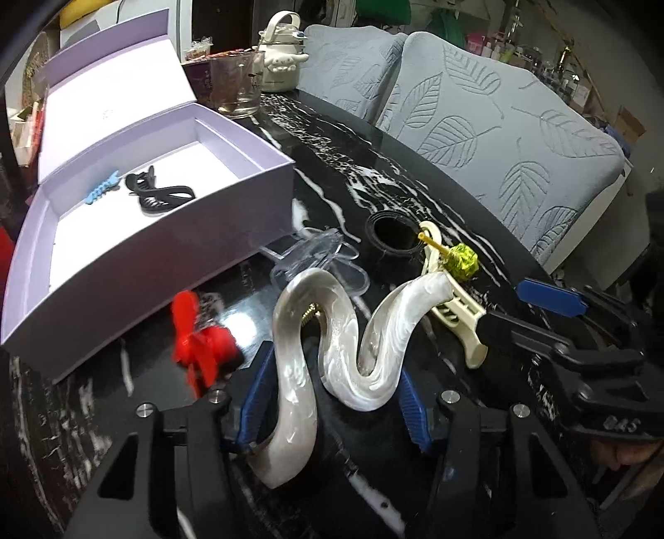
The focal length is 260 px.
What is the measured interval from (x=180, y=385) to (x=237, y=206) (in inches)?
4.07

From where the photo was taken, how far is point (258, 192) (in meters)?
0.134

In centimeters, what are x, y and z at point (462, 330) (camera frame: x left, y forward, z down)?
(-8.0, 13.9, 3.1)

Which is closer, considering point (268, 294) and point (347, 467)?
point (347, 467)

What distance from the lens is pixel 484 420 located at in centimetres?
6.6

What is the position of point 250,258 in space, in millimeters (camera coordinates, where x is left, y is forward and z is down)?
(54, 166, -15)

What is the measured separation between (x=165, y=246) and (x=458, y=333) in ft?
0.579

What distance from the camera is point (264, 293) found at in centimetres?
15.1

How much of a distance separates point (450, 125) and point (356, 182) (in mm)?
273

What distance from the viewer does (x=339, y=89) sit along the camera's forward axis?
58.0 centimetres

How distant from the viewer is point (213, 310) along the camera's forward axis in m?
0.140

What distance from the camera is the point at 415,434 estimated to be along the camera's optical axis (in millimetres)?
72

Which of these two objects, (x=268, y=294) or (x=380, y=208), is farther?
(x=380, y=208)

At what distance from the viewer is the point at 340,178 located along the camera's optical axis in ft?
0.765

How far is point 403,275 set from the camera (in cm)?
17.2

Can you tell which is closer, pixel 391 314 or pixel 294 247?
pixel 391 314

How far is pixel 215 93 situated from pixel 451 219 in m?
0.374

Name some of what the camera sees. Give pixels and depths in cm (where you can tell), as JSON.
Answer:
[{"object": "small blue clip", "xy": [102, 189]}, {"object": "black ring", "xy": [392, 234]}, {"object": "black marble table", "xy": [353, 166], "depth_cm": 25.1}, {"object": "white kettle", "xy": [282, 54]}, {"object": "red bow clip", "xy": [199, 344], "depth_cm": 9.7}, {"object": "glass cup", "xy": [235, 85]}]
